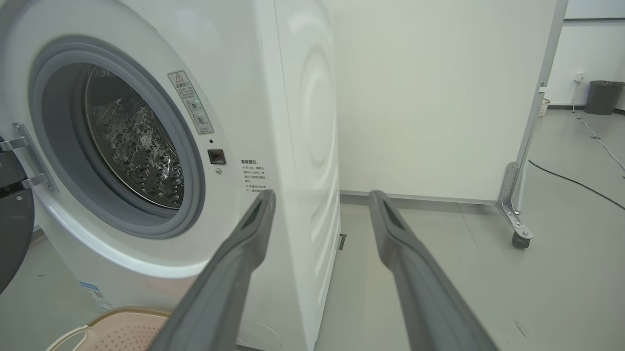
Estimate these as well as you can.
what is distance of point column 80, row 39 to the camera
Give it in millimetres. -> Depth: 295 millimetres.
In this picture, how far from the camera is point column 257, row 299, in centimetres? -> Point column 257, row 299 sits about 43.3 centimetres away.
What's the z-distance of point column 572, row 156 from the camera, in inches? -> About 55.8 inches.
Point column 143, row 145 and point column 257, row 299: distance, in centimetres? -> ~41.6 centimetres
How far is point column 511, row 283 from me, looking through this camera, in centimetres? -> 66.0 centimetres, roughly.
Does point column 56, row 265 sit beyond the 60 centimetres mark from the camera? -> yes
